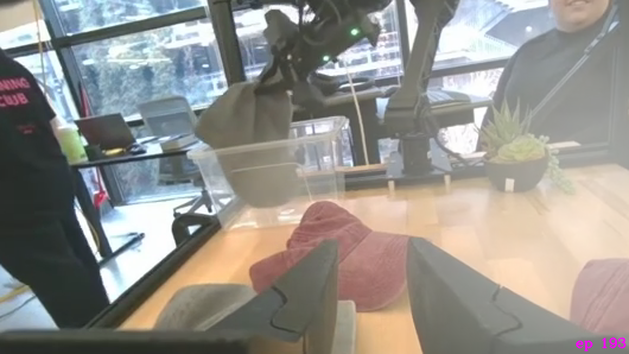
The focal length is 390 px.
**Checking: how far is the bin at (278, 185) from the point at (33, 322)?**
95.2 inches

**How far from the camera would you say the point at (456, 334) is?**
2.8 inches

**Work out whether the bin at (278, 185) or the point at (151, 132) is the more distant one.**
The point at (151, 132)

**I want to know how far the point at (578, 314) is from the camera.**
11.3 inches

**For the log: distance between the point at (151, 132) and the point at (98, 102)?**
33.9 inches

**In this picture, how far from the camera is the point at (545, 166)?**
23.3 inches

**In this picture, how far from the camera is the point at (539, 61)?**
46.9 inches

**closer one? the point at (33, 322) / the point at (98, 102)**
The point at (33, 322)

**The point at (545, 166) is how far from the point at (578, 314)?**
14.4 inches

